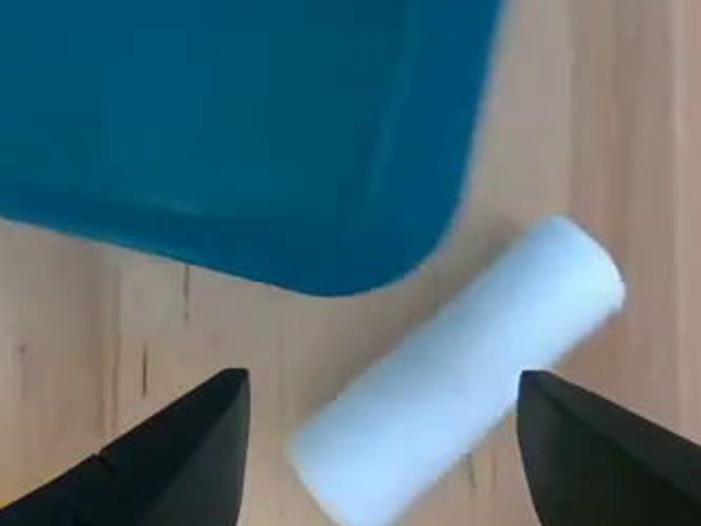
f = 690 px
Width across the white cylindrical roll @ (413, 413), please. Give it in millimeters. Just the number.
25
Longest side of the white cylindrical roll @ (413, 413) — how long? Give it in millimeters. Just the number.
78
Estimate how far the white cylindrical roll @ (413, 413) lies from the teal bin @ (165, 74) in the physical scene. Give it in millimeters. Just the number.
95
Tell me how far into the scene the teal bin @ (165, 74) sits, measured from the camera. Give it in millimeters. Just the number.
158
